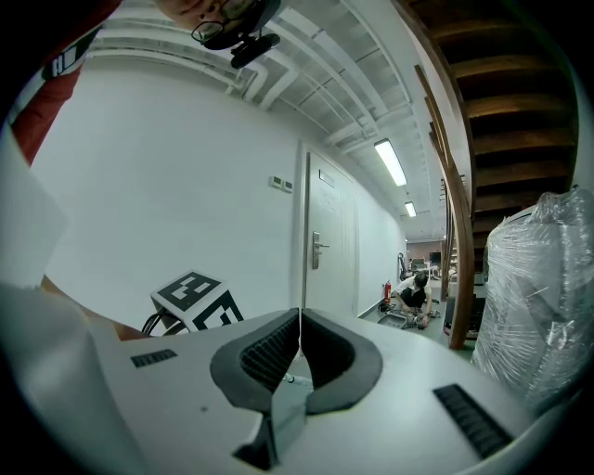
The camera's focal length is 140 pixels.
**So how far away from us is point (381,170) in this picture? In metres, please. Leave out the unit.**
2.48

**So how far away from us is point (374,151) in this picture? In metres, please. Leave out the unit.**
2.03

**So how far away from us is point (220,266) in this picture? In metres, please. Leave out the unit.**
0.78

**So how far away from us is point (277,185) in this picture? In metres, please. Leave out the unit.**
1.11

